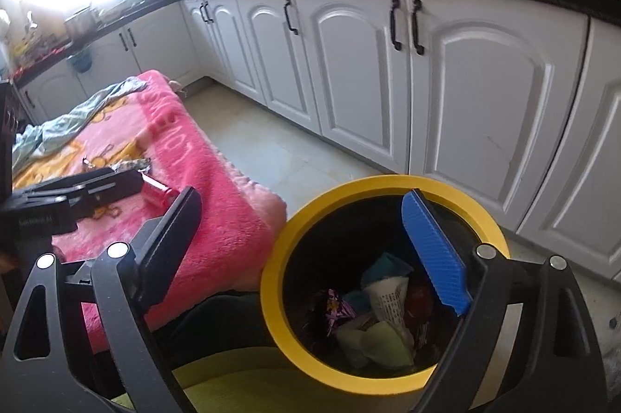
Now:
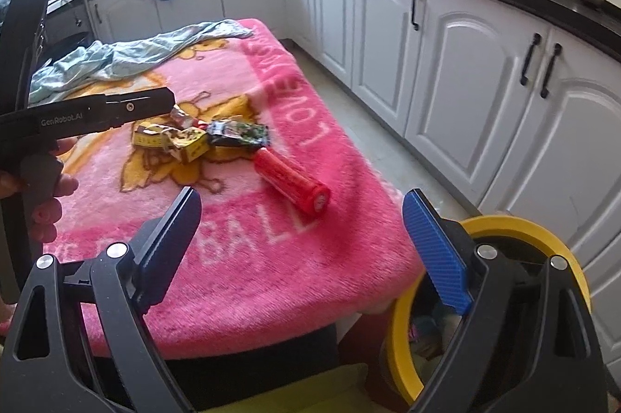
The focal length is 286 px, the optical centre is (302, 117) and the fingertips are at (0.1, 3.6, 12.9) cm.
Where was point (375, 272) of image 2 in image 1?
[220, 247]
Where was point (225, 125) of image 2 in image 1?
[118, 165]
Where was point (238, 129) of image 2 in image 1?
[127, 166]
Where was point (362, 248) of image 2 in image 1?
[210, 231]
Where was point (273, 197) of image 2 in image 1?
[151, 210]
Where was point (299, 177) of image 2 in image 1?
[166, 189]
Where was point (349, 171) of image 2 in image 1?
[201, 175]
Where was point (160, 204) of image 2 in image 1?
[83, 236]
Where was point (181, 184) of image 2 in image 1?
[95, 218]
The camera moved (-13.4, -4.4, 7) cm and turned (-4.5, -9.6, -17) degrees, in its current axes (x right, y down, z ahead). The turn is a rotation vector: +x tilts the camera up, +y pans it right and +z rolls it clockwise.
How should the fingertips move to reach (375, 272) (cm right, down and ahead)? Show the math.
In image 1: (220, 247)
Lens distortion: too large to triangulate
Depth by eye ≈ 21.3 cm
Right of the camera ≈ 6.3 cm
Down from the camera ≈ 13.3 cm
From the fingertips = (right, down, depth) - fingertips = (6.3, 13.3, 21.3) - (0.1, 3.6, 12.9) = (6.2, 9.7, 8.4) cm
Between the fingers? no
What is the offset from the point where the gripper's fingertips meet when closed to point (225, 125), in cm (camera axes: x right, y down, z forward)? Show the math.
In image 1: (118, 165)
Lens distortion: too large to triangulate
Depth by eye ≈ 36.4 cm
Right of the camera ≈ -10.0 cm
Down from the camera ≈ 1.0 cm
From the fingertips = (right, down, depth) - fingertips = (-10.0, 1.0, 36.4) - (0.1, 3.6, 12.9) = (-10.1, -2.6, 23.5) cm
Between the fingers? no
